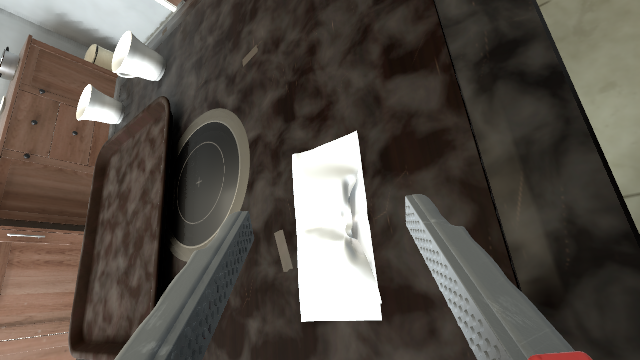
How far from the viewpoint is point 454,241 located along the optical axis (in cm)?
11.5

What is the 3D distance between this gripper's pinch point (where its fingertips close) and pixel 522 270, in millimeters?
146

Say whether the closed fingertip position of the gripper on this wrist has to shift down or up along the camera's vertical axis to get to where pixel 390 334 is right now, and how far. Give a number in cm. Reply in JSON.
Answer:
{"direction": "down", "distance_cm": 10.6}

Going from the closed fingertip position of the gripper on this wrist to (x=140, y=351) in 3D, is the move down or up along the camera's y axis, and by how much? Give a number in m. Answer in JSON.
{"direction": "down", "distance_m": 0.025}

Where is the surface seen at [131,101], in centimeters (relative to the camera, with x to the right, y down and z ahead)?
(-45.5, -18.9, 76.6)

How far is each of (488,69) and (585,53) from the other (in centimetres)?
87.1

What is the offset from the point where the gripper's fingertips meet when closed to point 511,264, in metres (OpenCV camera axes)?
(0.128, 0.038, 0.051)

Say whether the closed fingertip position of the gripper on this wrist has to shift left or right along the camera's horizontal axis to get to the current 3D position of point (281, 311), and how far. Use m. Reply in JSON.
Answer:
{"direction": "left", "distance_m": 0.045}

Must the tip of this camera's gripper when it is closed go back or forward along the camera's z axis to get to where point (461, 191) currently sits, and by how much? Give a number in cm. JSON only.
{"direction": "forward", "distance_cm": 8.1}

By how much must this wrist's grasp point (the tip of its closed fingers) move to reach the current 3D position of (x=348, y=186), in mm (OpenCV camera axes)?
(24, -13, 145)

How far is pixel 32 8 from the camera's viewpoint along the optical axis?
8.703 feet

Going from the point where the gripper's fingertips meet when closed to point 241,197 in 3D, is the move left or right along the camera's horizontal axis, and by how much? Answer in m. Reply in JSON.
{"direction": "left", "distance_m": 0.108}

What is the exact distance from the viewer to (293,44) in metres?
0.419

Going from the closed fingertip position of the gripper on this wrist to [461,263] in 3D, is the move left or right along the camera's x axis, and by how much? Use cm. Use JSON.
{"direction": "right", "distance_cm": 4.2}

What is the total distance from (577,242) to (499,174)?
0.063m

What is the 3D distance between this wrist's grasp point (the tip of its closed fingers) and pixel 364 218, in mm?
134

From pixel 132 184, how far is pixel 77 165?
2242 millimetres

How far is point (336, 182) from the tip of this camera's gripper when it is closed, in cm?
14.7

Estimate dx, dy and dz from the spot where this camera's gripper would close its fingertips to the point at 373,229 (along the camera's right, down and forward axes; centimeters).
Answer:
(4.5, 2.5, 12.2)

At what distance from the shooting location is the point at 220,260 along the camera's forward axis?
0.122 m
